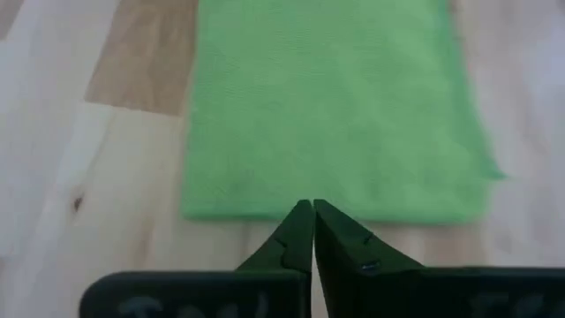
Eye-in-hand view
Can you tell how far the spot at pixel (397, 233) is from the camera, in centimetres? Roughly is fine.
Estimated at 15 centimetres.
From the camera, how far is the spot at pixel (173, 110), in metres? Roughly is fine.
0.14 metres from the camera.
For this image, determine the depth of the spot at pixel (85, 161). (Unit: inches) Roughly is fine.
5 inches.
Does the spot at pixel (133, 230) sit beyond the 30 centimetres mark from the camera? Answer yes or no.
no
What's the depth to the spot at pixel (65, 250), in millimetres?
Looks like 118 millimetres.
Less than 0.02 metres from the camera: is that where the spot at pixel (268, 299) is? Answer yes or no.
no
